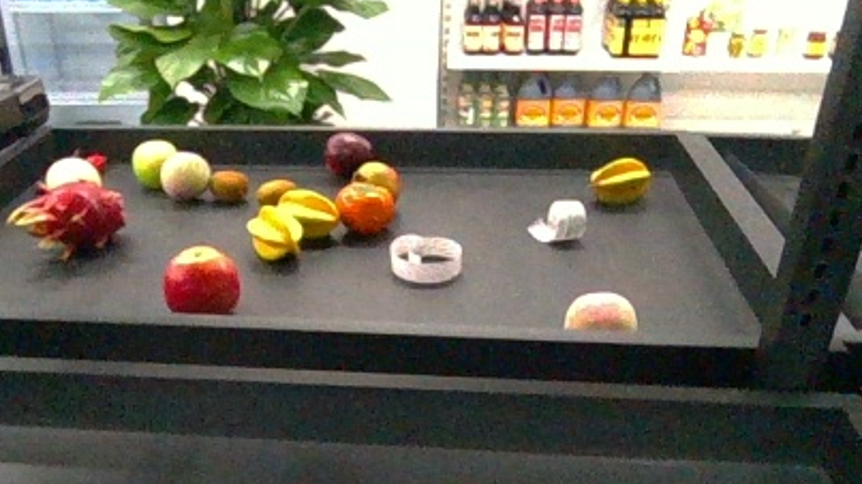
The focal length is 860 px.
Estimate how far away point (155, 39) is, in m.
2.421
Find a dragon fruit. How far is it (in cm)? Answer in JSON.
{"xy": [73, 217], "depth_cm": 123.0}
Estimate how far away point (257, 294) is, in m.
1.145
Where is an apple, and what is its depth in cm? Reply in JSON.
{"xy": [202, 281], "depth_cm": 106.5}
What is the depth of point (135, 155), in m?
1.501
